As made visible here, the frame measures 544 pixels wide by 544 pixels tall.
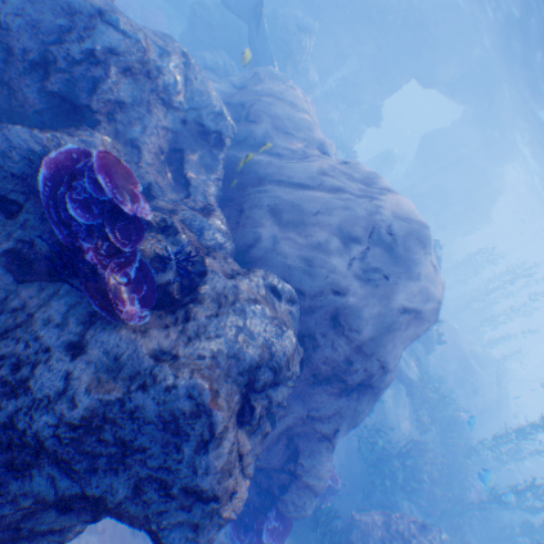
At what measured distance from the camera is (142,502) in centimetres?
417

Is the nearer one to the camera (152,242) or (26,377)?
(26,377)

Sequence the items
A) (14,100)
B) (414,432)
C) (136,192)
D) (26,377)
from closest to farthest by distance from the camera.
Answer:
(26,377)
(136,192)
(14,100)
(414,432)

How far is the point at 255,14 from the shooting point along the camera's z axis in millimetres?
16689

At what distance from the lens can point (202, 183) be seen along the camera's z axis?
8.06 meters

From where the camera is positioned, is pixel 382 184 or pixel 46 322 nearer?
pixel 46 322

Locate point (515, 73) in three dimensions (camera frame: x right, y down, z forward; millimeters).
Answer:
(14380, -11729, 22116)

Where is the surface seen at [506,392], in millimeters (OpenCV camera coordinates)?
(17016, 8572, 29734)

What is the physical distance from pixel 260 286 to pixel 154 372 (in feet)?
7.43

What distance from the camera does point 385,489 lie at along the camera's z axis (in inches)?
526

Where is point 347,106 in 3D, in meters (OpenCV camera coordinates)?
(5.53, -12.10, 28.26)

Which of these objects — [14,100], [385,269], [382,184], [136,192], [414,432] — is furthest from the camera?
[414,432]

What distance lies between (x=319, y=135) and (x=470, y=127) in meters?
31.3

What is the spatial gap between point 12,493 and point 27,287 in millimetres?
1823

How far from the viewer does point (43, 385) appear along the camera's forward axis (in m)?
3.98

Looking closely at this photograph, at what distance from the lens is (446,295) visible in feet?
121

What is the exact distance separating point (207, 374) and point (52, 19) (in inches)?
230

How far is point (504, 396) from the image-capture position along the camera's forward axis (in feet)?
96.7

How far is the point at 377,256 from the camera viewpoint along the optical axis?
8.04 metres

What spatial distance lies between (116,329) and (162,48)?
5789mm

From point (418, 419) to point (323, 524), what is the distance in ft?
24.3

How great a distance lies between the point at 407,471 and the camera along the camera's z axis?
14900mm
